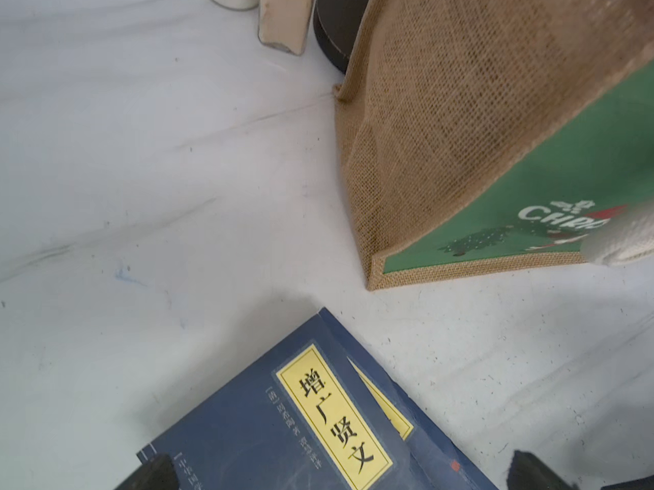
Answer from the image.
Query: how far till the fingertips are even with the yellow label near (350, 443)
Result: 90 mm
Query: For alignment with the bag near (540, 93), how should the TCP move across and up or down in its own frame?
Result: right: 72 mm, then up: 87 mm
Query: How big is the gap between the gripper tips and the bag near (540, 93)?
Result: 134 mm
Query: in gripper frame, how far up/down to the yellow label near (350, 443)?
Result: down: 104 mm
